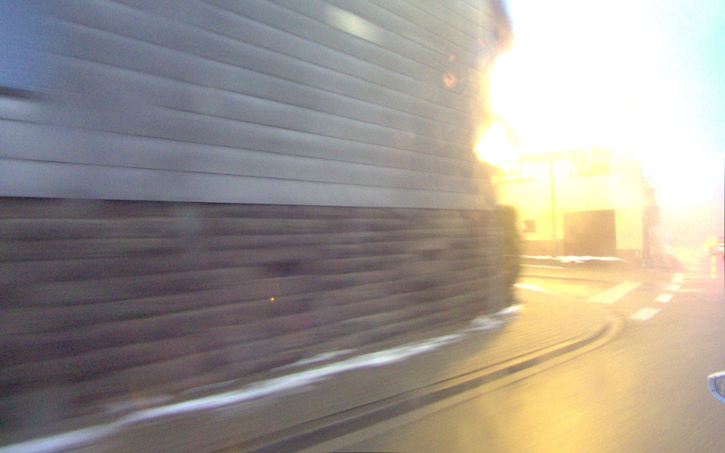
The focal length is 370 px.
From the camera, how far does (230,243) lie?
3755 millimetres

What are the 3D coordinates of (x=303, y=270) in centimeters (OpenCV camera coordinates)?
(-73, 46, 433)

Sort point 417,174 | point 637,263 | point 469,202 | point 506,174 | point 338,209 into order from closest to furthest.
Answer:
point 338,209, point 417,174, point 469,202, point 637,263, point 506,174

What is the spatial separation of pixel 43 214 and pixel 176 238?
94 cm

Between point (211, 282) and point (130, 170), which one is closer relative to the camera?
point (130, 170)

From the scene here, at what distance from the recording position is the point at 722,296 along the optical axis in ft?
30.1

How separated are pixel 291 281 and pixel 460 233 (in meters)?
3.30

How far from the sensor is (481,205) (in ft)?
22.1

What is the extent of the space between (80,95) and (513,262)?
7180 mm

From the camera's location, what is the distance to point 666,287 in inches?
415

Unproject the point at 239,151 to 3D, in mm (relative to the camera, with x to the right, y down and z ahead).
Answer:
(-1294, -765, 3834)

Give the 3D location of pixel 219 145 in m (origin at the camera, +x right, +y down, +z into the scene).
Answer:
(-1.45, -0.80, 3.70)

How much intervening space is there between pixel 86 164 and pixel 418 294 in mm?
4234

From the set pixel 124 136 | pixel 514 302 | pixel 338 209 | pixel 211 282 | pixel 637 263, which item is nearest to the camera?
pixel 124 136

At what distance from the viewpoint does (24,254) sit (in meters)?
2.76

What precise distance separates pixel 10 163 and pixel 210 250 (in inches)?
61.6

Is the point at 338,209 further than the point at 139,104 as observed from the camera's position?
Yes

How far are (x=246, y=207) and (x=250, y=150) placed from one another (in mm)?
582

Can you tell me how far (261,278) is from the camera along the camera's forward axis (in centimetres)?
397

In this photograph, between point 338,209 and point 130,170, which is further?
point 338,209

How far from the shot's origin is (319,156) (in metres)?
4.46

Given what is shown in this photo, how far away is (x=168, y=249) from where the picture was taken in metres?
3.39

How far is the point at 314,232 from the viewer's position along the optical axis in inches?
174
